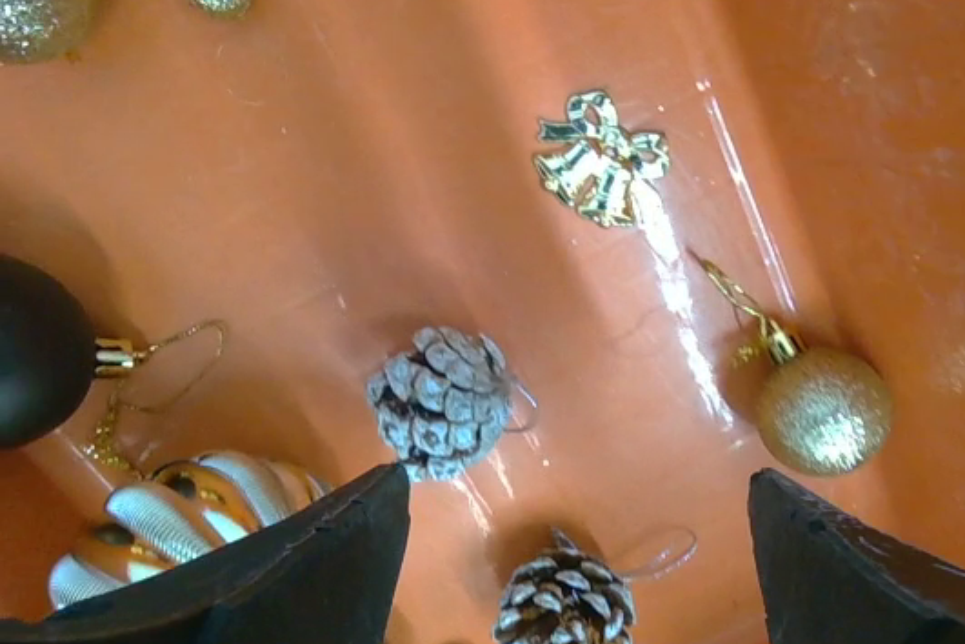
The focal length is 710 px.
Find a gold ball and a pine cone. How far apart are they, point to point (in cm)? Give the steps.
Gold ball: at (825, 406), depth ≈ 19.8 cm
Pine cone: at (567, 608), depth ≈ 21.0 cm
Gap in the image plane ≈ 9.4 cm
Depth gap = 21.0 - 19.8 = 1.2 cm
Total distance = sqrt(gap in the image plane^2 + depth gap^2) = sqrt(9.4^2 + 1.2^2) = 9.5 cm
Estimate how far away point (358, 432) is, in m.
0.217
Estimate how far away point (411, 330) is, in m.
0.207
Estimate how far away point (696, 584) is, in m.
0.259
